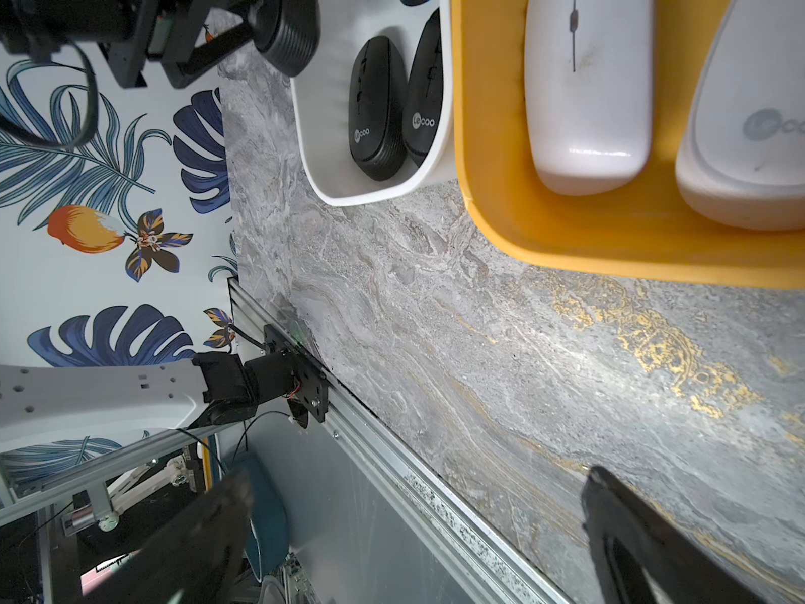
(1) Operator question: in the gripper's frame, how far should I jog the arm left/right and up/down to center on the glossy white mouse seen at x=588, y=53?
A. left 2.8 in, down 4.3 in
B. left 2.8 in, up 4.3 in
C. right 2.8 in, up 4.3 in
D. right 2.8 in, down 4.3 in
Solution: C
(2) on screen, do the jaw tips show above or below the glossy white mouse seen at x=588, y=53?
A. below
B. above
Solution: A
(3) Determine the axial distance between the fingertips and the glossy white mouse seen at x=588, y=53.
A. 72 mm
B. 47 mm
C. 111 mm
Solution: C
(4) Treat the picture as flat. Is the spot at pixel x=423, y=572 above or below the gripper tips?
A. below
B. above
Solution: A
